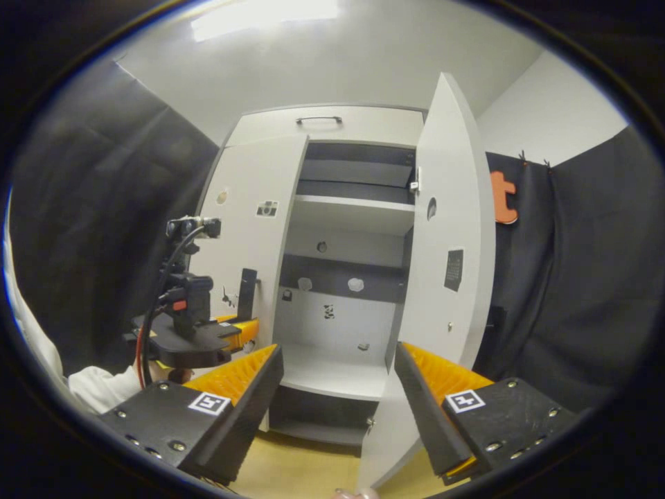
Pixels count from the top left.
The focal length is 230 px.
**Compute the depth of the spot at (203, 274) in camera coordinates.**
432 mm.

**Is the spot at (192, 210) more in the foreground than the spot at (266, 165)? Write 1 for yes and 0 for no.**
0

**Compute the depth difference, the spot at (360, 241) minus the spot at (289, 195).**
275 mm.

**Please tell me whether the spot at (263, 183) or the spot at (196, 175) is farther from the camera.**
The spot at (196, 175).

